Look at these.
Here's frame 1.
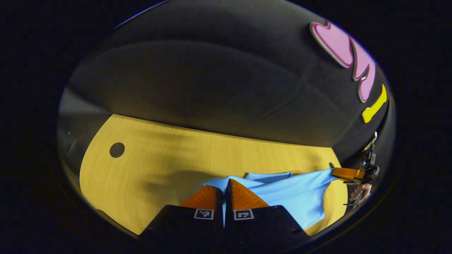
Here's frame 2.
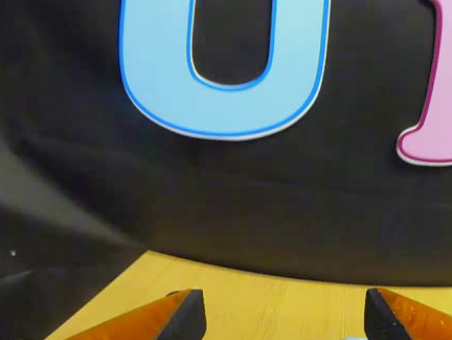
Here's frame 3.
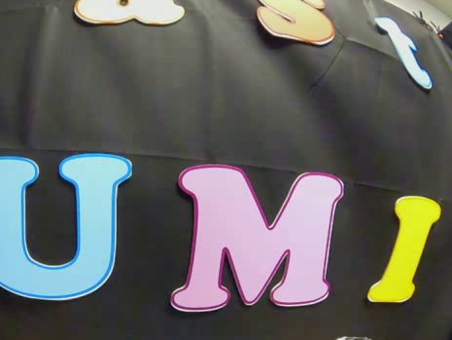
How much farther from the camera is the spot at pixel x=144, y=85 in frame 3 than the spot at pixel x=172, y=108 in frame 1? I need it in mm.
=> 326mm.
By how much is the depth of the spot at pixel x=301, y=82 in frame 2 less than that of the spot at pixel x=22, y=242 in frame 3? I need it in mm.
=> 68mm.
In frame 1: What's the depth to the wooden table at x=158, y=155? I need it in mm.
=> 233mm.
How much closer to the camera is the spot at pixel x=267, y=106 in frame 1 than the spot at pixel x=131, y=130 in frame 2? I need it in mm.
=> 290mm.
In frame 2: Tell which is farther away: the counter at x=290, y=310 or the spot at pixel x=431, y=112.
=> The counter at x=290, y=310.
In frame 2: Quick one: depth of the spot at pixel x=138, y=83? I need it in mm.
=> 423mm.
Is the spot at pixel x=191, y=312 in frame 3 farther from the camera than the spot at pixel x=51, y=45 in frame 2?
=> Yes.
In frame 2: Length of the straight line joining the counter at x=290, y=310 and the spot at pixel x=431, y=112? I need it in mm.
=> 437mm.
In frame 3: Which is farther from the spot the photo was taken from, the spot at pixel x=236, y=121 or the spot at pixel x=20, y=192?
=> The spot at pixel x=236, y=121.
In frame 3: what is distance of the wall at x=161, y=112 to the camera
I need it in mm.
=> 531mm.
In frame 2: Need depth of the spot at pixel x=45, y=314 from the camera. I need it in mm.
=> 554mm.
